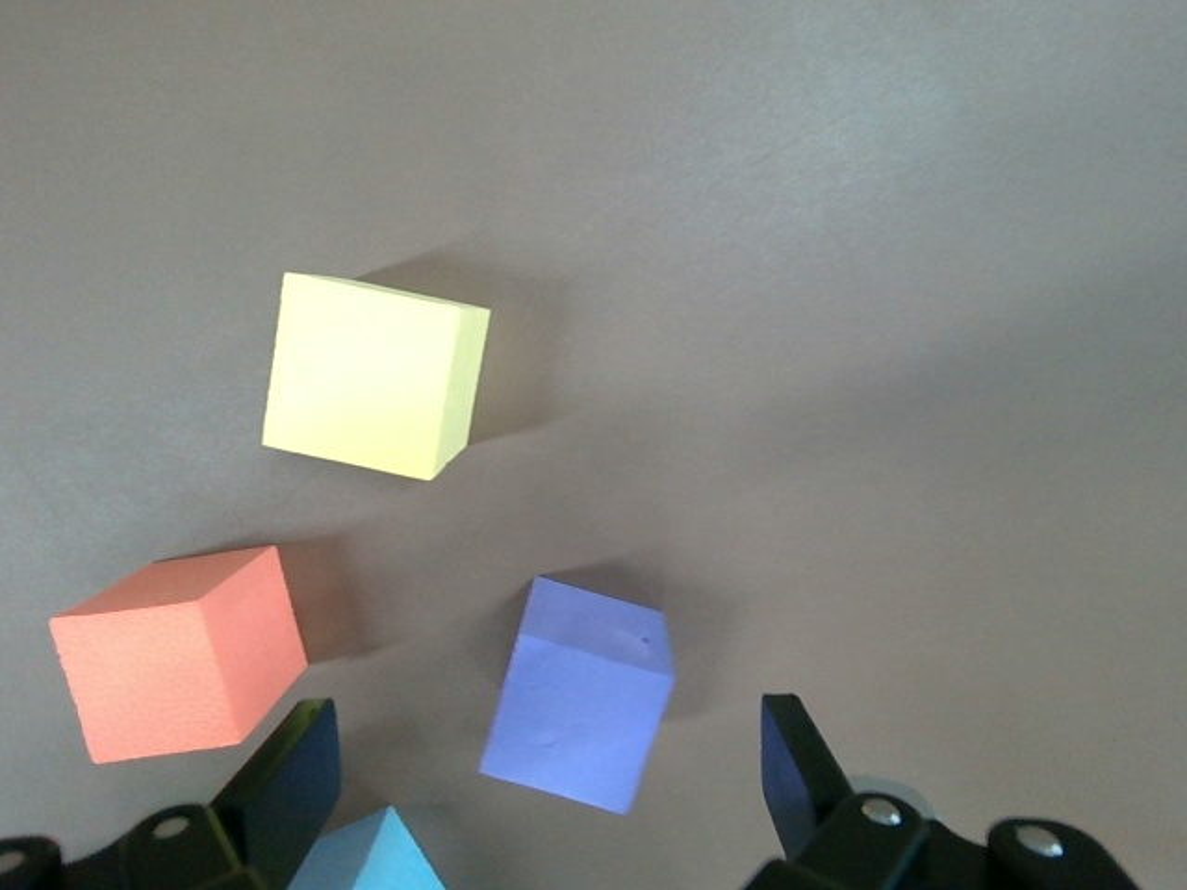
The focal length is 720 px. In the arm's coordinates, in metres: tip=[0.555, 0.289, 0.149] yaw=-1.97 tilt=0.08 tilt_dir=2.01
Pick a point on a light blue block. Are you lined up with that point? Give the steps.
Light blue block: pixel (590, 675)
Spot straight below the gripper: (588, 523)
Gap right in the picture ≈ 0.003 m
Gap up in the picture ≈ -0.041 m
Picture right, in the arm's axes = (cos(yaw), sin(yaw)) = (cos(-1.97), sin(-1.97)) = (-0.389, -0.921)
Picture up, in the arm's axes = (-sin(yaw), cos(yaw)) = (0.921, -0.389)
Move = gap right * picture right + gap up * picture up = 0.003 * (-0.389, -0.921) + (-0.041) * (0.921, -0.389) = (-0.039, 0.013) m
New position = tip + move = (0.555, 0.289) + (-0.039, 0.013) = (0.516, 0.302) m
Length of the move = sqrt((-0.039)^2 + 0.013^2) = 0.041 m
Lined up (within 0.02 m)? 0.041 >= 0.02, so no
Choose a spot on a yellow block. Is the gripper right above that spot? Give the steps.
Yellow block: pixel (377, 362)
Spot straight below the gripper: (588, 523)
Gap right in the picture ≈ -0.066 m
Gap up in the picture ≈ 0.075 m
Picture right, in the arm's axes = (cos(yaw), sin(yaw)) = (cos(-1.97), sin(-1.97)) = (-0.389, -0.921)
Picture up, in the arm's axes = (-sin(yaw), cos(yaw)) = (0.921, -0.389)
Move = gap right * picture right + gap up * picture up = -0.066 * (-0.389, -0.921) + 0.075 * (0.921, -0.389) = (0.095, 0.032) m
New position = tip + move = (0.555, 0.289) + (0.095, 0.032) = (0.650, 0.321) m
Length of the move = sqrt(0.095^2 + 0.032^2) = 0.100 m
Lined up (within 0.02 m)? 0.100 >= 0.02, so no
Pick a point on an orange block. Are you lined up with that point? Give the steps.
Orange block: pixel (182, 653)
Spot straight below the gripper: (588, 523)
Gap right in the picture ≈ -0.148 m
Gap up in the picture ≈ -0.031 m
Picture right, in the arm's axes = (cos(yaw), sin(yaw)) = (cos(-1.97), sin(-1.97)) = (-0.389, -0.921)
Picture up, in the arm's axes = (-sin(yaw), cos(yaw)) = (0.921, -0.389)
Move = gap right * picture right + gap up * picture up = -0.148 * (-0.389, -0.921) + (-0.031) * (0.921, -0.389) = (0.029, 0.148) m
New position = tip + move = (0.555, 0.289) + (0.029, 0.148) = (0.584, 0.437) m
Length of the move = sqrt(0.029^2 + 0.148^2) = 0.151 m
Lined up (within 0.02 m)? 0.151 >= 0.02, so no
